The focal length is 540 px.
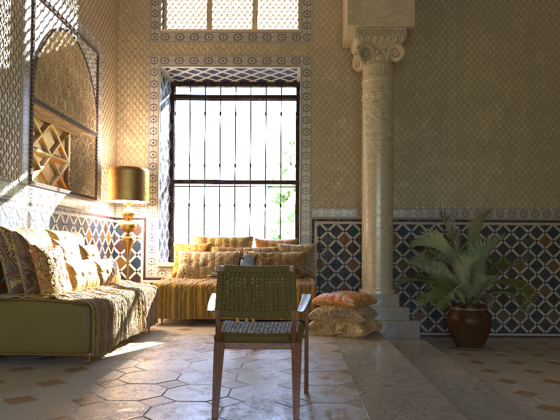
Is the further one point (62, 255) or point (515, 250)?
point (515, 250)

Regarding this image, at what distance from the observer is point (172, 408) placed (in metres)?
4.50

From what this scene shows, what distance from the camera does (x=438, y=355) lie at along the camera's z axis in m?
7.70

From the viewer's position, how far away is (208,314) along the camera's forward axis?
30.8 feet

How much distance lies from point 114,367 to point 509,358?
599 centimetres

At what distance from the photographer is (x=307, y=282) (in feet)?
31.3

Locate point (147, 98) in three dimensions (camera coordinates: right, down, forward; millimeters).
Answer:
(-2644, -2223, 11051)

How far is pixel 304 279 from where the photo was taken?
996 cm

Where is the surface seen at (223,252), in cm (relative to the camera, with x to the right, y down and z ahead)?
(-105, 79, 1017)

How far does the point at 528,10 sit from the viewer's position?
35.9ft

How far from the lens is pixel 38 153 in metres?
8.27

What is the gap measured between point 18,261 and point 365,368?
422cm

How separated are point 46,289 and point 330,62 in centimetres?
711

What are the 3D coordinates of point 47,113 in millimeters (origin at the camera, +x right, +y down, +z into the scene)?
(-3437, -1426, 8195)

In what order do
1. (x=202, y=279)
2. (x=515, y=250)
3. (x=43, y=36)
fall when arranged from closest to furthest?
(x=43, y=36) → (x=202, y=279) → (x=515, y=250)

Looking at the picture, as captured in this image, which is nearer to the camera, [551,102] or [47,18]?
[47,18]

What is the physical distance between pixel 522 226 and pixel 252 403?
7.95 meters

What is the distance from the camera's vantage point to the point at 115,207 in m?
10.9

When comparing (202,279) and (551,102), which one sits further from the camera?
(551,102)

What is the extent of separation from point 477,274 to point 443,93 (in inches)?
160

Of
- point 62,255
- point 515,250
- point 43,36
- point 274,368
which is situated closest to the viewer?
point 274,368

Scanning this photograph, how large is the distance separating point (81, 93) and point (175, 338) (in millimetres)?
4391

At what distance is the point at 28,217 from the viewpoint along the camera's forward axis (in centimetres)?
739
